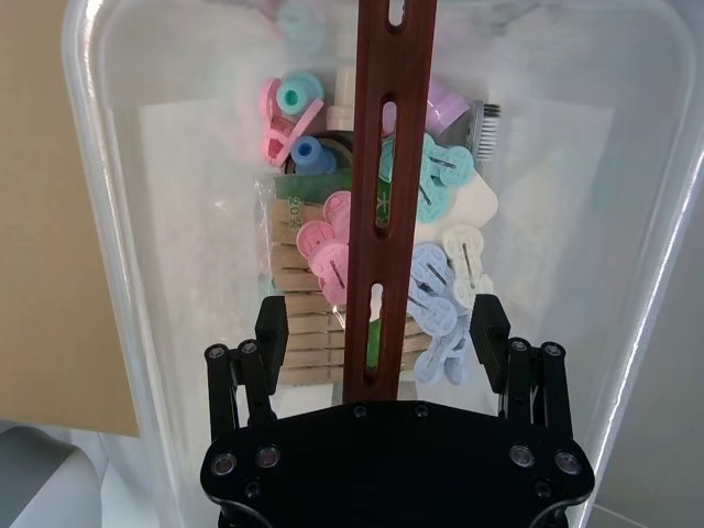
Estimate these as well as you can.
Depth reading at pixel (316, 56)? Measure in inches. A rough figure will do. Pixel (316, 56) has a depth from the camera of 11 inches.
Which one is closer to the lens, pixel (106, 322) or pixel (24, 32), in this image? When pixel (106, 322) and pixel (24, 32) are compared by distance to the camera, the closer is pixel (24, 32).
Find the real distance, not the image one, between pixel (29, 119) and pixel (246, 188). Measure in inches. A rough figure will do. Measured in 3D, the distance from pixel (29, 119) to pixel (246, 188) is 7 inches.
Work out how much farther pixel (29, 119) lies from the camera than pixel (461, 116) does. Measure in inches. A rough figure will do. The additional distance from the camera to pixel (29, 119), beyond pixel (461, 116), is 2 inches.
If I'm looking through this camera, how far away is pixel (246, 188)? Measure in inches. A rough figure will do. Pixel (246, 188) sits 12 inches from the camera.
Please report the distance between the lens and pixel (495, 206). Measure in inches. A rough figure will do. Pixel (495, 206) sits 12 inches from the camera.
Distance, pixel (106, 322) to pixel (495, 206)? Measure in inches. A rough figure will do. Between pixel (106, 322) and pixel (495, 206), the distance is 14 inches.
